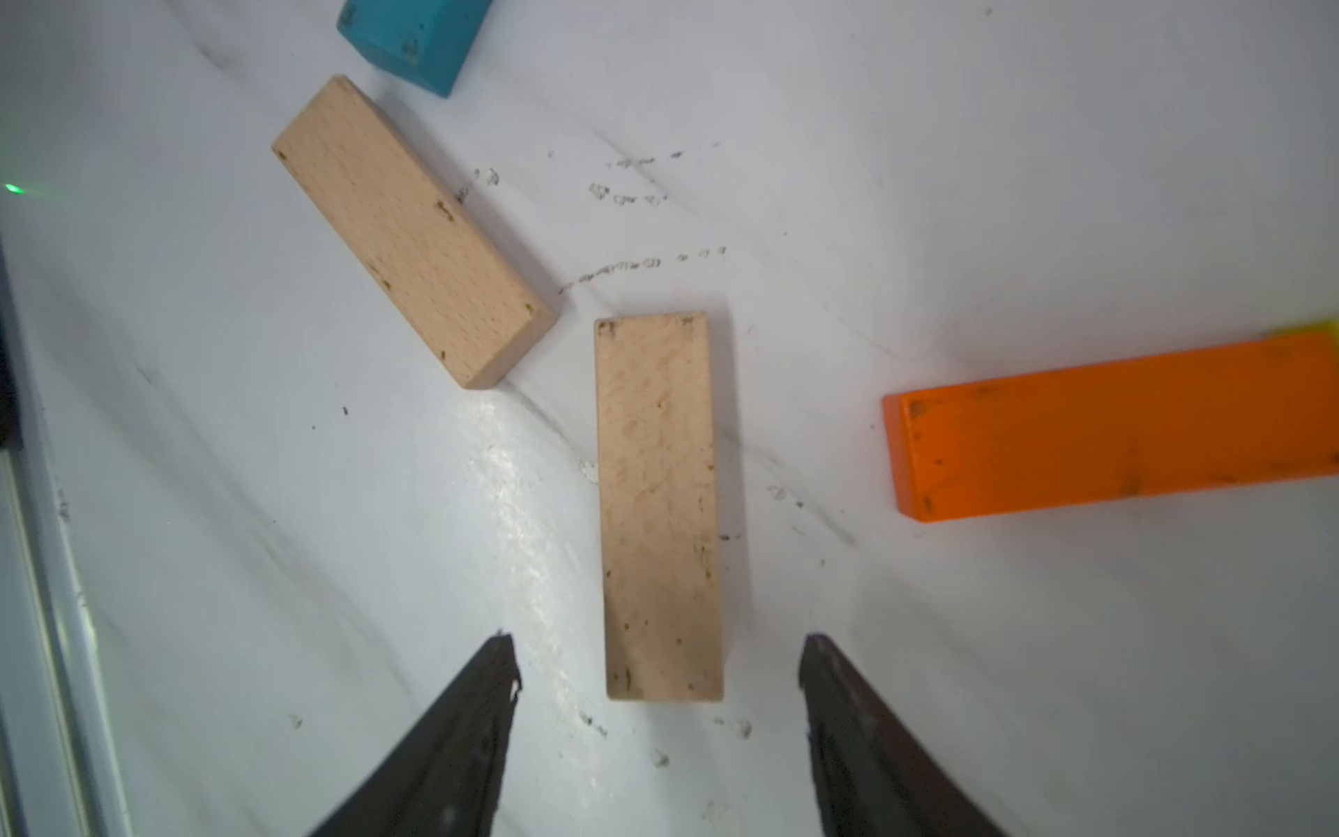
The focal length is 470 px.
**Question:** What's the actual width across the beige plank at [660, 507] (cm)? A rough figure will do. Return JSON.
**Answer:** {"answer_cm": 3}

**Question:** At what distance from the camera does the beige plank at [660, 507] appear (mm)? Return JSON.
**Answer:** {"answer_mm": 116}

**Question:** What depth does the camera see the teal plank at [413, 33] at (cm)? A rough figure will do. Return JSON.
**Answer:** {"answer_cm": 13}

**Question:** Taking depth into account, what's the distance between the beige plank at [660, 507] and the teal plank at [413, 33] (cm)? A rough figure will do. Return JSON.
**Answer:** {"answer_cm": 13}

